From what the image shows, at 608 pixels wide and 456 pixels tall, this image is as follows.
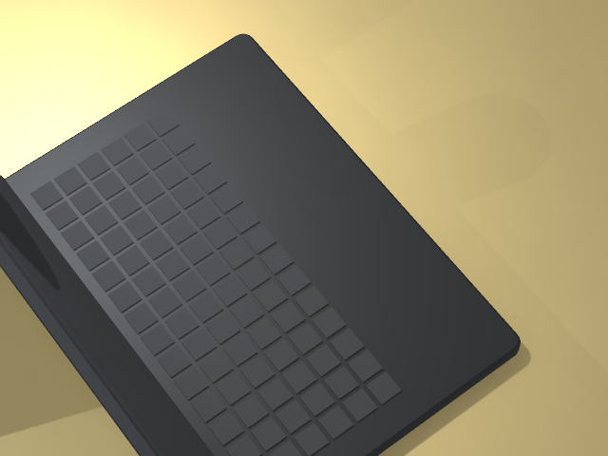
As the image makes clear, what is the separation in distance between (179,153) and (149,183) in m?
0.031

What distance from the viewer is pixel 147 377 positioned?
3.102 feet

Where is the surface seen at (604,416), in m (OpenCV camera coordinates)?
(0.190, 0.119, 0.978)

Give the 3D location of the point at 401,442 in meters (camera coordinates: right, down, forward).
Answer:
(0.061, 0.135, 0.972)

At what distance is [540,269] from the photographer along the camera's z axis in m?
1.027

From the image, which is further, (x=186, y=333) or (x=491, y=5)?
(x=491, y=5)

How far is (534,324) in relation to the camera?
1009 millimetres

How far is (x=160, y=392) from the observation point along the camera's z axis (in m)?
0.944

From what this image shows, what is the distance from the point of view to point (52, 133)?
3.554 ft

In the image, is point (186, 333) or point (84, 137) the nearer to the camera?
point (186, 333)

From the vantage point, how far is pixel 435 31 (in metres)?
1.118

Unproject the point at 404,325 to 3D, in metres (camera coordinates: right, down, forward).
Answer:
(0.065, 0.063, 0.997)

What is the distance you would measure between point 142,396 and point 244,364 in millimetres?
133

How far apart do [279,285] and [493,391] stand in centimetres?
15.4

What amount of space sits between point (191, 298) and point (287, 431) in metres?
0.112

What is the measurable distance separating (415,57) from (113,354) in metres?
0.350

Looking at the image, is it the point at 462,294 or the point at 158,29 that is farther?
the point at 158,29

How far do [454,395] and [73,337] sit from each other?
10.96 inches

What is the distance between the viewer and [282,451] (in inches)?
37.68

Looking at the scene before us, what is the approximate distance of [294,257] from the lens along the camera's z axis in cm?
102.1

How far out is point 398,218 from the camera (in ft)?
3.390
